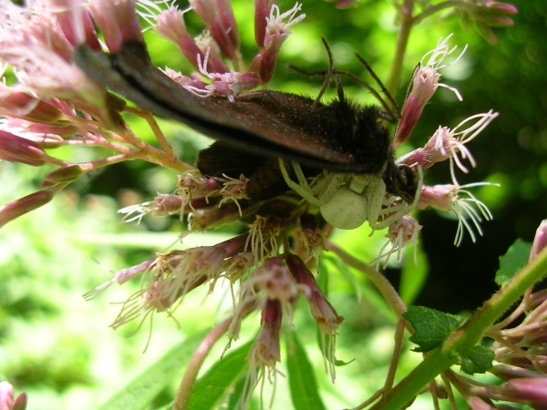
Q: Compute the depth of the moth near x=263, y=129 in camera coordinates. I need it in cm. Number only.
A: 6.2
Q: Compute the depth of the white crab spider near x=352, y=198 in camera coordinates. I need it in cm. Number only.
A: 7.2
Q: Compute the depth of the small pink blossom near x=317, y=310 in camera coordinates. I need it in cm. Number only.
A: 7.2
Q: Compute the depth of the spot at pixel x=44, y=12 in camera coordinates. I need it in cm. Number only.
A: 7.0
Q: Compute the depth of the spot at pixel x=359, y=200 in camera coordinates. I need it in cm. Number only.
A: 7.2
